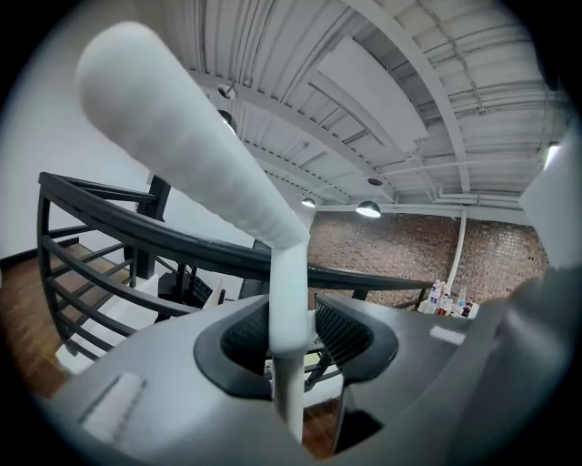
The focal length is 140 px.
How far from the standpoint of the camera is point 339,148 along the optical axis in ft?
7.499

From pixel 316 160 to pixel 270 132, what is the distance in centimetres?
135.0

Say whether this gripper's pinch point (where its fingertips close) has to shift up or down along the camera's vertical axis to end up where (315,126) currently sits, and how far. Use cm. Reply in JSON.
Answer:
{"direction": "up", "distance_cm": 185.9}

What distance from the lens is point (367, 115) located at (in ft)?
4.085

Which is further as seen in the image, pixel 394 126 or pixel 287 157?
pixel 287 157

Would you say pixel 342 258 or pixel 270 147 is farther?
pixel 342 258

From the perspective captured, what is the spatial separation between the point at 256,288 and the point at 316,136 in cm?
603.9

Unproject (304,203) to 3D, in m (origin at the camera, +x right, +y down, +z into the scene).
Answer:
(0.491, -0.966, 4.961)

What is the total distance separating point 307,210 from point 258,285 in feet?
13.365

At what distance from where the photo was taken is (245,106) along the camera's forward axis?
5.537 feet

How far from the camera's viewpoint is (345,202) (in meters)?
5.033

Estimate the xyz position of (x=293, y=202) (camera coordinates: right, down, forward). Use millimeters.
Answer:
(108, -1182, 5875)

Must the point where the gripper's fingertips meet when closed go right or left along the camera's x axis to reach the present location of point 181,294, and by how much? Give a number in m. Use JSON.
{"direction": "left", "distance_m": 2.392}

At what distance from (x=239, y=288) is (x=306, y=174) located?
5097 millimetres

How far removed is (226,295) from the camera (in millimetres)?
5092

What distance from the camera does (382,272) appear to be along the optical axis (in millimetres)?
3099

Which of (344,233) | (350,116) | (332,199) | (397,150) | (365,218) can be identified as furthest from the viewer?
(332,199)

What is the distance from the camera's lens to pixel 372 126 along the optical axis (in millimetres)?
1386

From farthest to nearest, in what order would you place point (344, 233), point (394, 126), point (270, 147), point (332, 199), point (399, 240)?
point (332, 199), point (344, 233), point (270, 147), point (399, 240), point (394, 126)

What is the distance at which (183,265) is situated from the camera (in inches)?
91.46

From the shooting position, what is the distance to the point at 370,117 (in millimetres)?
1267

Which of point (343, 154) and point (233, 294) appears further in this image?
point (233, 294)

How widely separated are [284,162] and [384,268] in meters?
4.050

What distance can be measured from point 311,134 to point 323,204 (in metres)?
4.570

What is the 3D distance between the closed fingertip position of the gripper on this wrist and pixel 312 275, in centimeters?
31.8

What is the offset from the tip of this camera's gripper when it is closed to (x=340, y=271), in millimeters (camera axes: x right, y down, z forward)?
(170, 97, 353)

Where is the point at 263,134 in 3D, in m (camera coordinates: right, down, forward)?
(-0.645, -2.244, 2.813)
